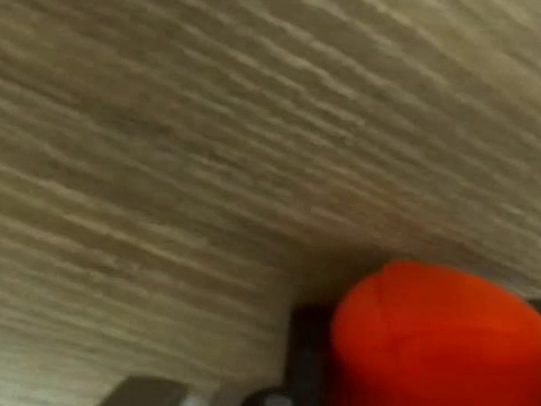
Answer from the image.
Operator: Is the spot at <385, 160> nearer than 300 millimeters to the camera or not?
Robot: Yep.
Operator: Give me the depth of the spot at <347, 313>. No need to be exact.
Robot: 148 millimeters.
Operator: At what distance from the camera does the spot at <499, 100> appear? No need to be exact.
Robot: 151 millimeters.
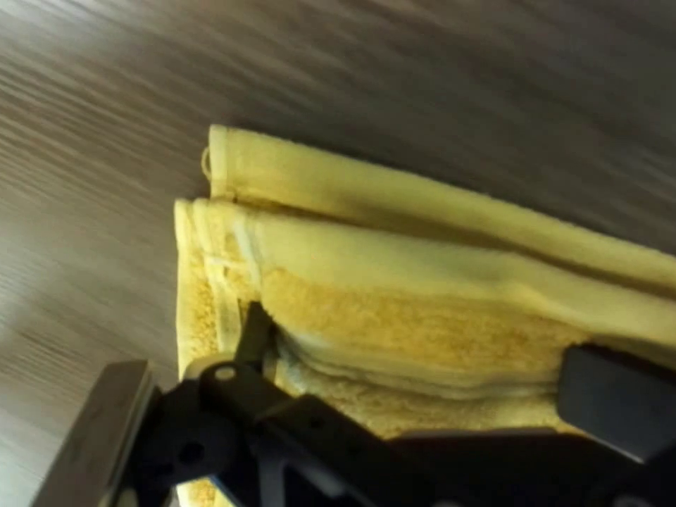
Operator: Is the spot at <117, 156> nearer than 340 millimeters to the camera or not?
Robot: Yep.
Operator: Give me the depth of the spot at <238, 76>. No need to be exact.
Robot: 125 millimeters.
Operator: At what distance from the camera does the spot at <423, 373> appear? No need to be exact.
Robot: 140 millimeters.
